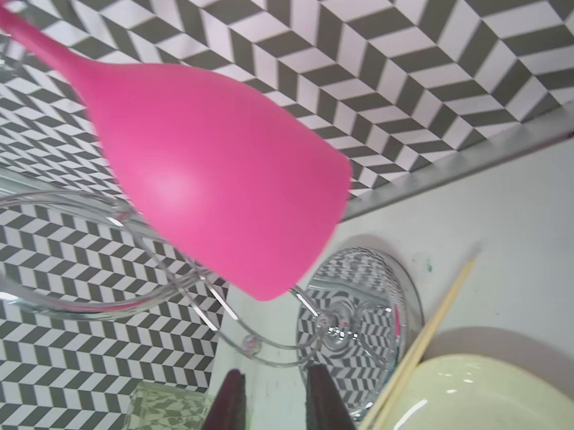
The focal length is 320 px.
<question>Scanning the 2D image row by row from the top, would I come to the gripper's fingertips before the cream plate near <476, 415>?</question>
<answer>yes</answer>
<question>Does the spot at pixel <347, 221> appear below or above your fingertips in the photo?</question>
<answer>above</answer>
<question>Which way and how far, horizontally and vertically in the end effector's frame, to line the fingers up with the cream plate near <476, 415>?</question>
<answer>13.5 cm right, 11.2 cm down</answer>
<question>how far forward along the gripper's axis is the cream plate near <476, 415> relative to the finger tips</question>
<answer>approx. 5.9 cm</answer>
